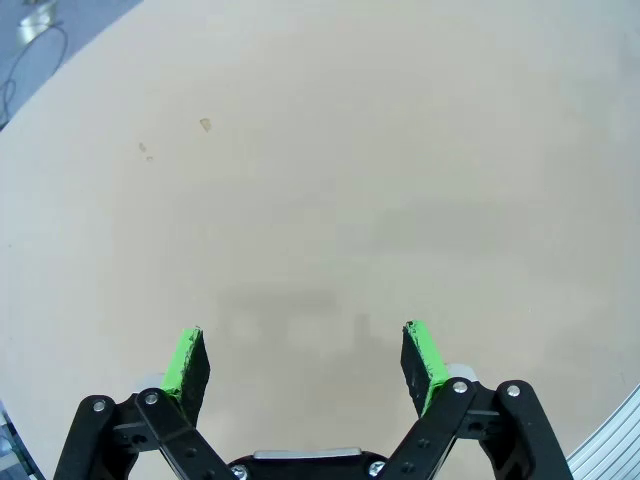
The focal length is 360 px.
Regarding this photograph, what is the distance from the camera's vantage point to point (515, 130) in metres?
0.252

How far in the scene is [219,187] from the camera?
261 mm

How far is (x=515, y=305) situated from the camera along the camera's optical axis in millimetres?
243

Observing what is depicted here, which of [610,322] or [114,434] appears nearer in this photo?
[114,434]

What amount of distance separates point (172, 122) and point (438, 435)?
0.281m

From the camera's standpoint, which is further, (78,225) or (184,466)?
(78,225)

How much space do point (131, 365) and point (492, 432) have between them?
260 millimetres

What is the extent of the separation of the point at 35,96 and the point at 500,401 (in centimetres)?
44.9

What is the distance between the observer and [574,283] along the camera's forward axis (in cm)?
24.1

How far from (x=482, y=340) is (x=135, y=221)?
28.1 centimetres

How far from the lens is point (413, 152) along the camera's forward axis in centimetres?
25.6

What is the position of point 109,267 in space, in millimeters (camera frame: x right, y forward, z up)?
(-163, 261, -16)

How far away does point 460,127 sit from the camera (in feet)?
0.836

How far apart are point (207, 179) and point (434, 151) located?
17.2cm

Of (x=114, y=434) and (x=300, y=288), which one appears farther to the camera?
(x=300, y=288)

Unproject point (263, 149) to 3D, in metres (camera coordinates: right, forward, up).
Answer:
(-0.036, 0.262, 0.073)

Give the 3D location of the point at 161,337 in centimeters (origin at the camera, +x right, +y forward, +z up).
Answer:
(-11.5, 25.4, -6.8)

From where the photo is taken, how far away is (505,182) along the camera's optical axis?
0.250 m

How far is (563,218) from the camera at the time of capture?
24.5 centimetres

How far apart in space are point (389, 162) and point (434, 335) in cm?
12.9

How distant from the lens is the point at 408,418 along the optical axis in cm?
24.1
